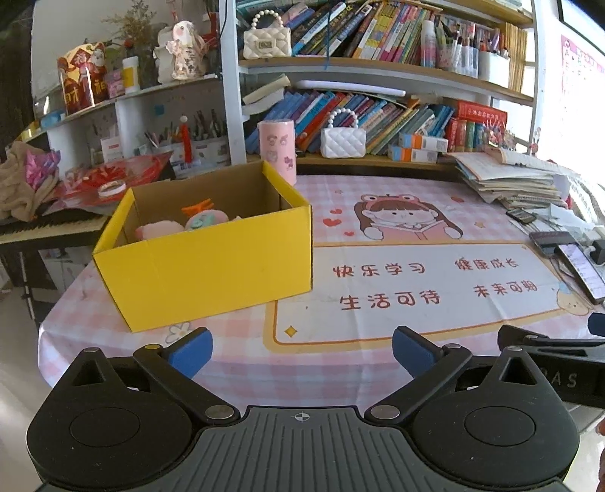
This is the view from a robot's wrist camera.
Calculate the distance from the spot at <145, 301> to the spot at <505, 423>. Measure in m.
My estimate is 0.320 metres.
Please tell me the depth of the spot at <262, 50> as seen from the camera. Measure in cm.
56.0 centimetres or so.
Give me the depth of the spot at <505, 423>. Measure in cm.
4.6 centimetres or so.
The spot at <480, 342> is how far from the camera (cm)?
About 27.3 centimetres.
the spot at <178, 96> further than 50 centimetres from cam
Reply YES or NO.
YES
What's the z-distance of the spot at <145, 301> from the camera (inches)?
Maybe 10.8 inches.
